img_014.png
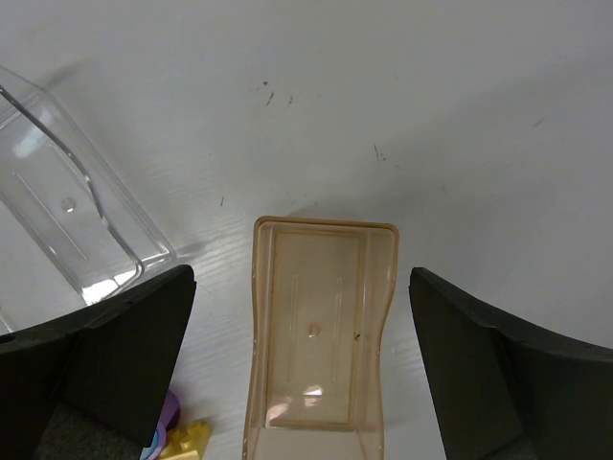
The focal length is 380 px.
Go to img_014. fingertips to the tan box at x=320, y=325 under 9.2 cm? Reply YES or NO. NO
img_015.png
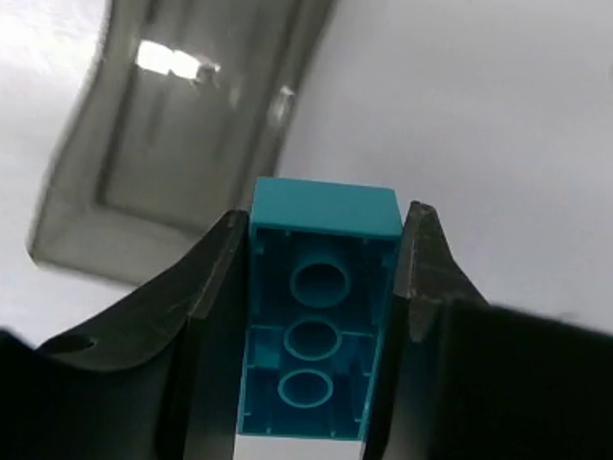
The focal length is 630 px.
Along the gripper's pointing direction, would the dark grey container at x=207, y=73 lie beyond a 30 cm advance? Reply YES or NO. NO
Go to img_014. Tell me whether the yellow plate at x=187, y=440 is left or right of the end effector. left
